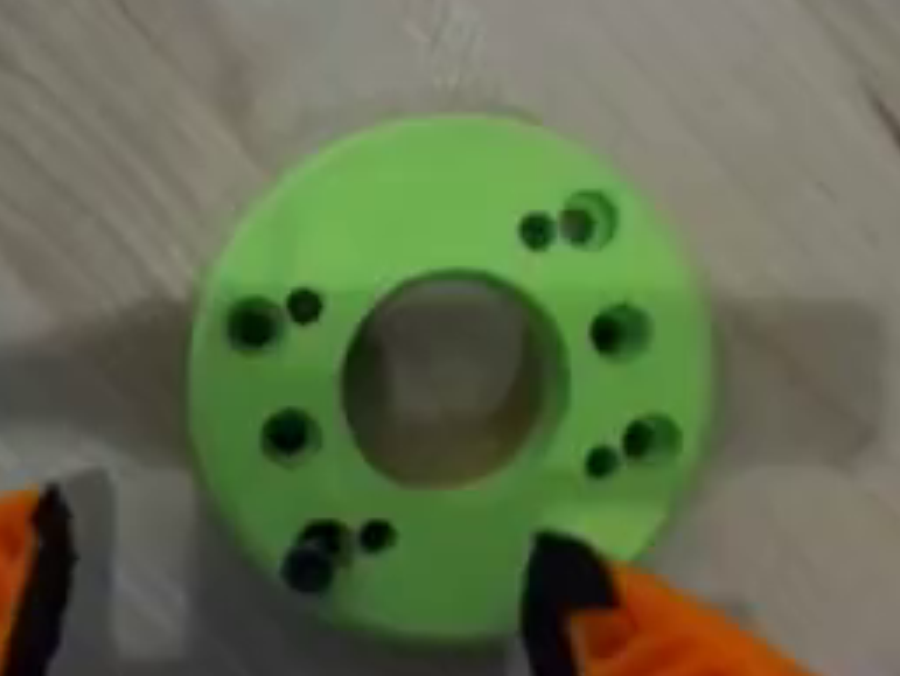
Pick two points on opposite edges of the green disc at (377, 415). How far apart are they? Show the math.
True size ≈ 8.6 cm
Opposite edges: (221, 513), (667, 235)
Size in the image = √((667 - 221)² + (513 - 235)²) = 526 px
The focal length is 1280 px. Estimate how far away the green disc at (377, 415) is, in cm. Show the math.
Distance = focal length × true size / size in the image = 1280 × 8.6 / 526 = 20.9 cm
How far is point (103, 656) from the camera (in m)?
0.231
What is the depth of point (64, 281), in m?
0.225
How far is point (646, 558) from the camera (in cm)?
23.4
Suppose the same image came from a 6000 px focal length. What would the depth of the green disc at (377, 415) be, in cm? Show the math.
Distance = focal length × true size / size in the image = 6000 × 8.6 / 526 = 98.1 cm
